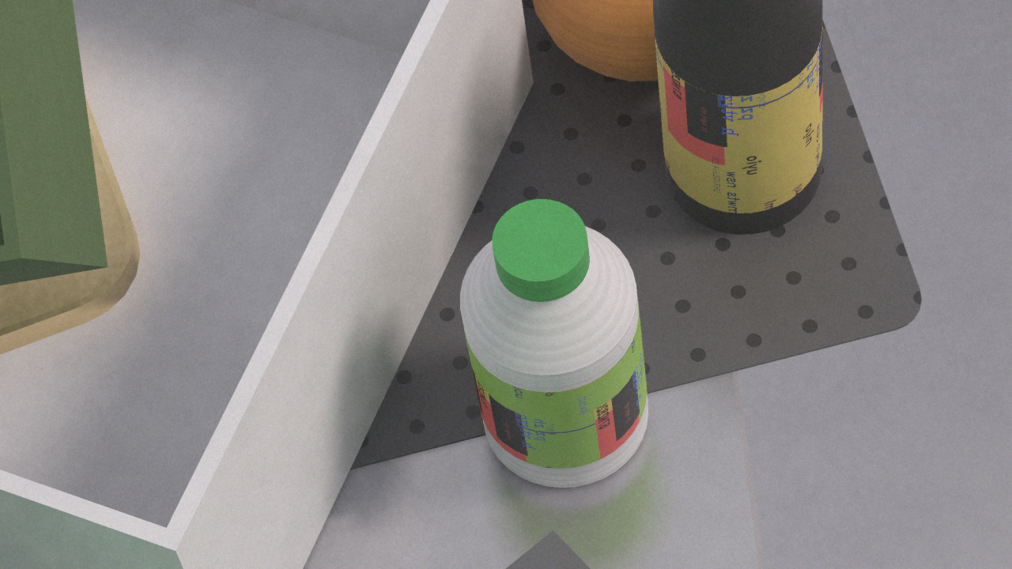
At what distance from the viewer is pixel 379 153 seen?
999 millimetres

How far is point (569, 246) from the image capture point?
97.0 centimetres

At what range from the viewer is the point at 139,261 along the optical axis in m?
1.117

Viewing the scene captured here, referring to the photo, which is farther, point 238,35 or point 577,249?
point 238,35

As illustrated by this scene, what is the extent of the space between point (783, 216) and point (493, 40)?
0.121 meters

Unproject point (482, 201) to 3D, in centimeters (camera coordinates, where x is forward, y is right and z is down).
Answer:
(112.0, -0.8, -3.0)

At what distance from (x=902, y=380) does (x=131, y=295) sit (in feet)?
3.347

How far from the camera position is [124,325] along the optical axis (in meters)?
1.104

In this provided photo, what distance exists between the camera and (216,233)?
1.120 meters

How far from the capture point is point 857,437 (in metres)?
2.031

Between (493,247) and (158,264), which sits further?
(158,264)

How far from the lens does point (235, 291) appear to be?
3.633 ft

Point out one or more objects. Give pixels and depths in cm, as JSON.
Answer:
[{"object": "bottle", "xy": [556, 347], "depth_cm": 98.5}]

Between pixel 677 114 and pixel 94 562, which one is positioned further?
pixel 677 114

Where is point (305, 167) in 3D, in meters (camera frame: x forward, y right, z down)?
(1.131, -0.073, -0.043)

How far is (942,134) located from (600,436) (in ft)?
3.764

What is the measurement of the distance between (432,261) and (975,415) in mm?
1002

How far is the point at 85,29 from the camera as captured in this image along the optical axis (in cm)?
116.9
